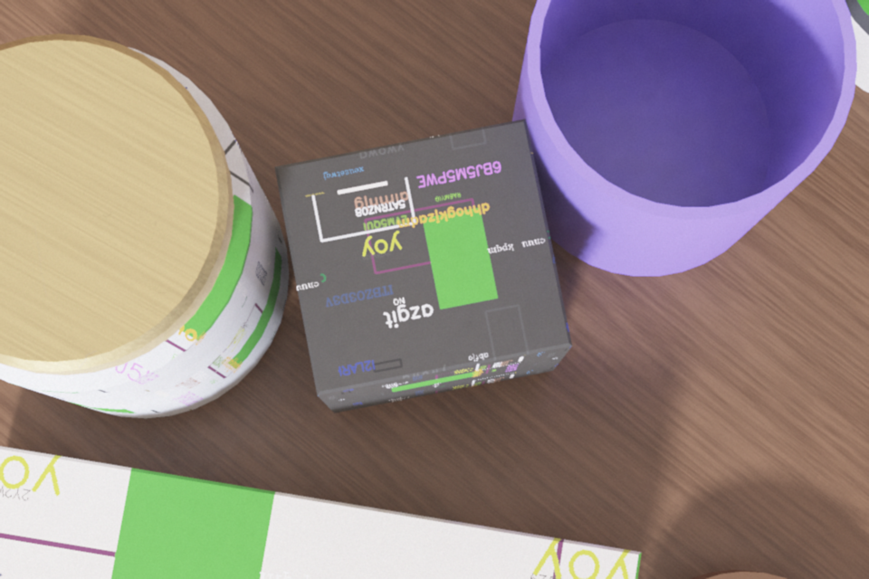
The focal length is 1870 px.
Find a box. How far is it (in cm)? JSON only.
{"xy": [424, 266], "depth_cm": 47.3}
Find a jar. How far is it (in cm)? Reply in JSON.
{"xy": [128, 233], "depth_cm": 41.7}
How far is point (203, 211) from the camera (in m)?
0.42
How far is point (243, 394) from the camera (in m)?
0.55
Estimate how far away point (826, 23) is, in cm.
46.8
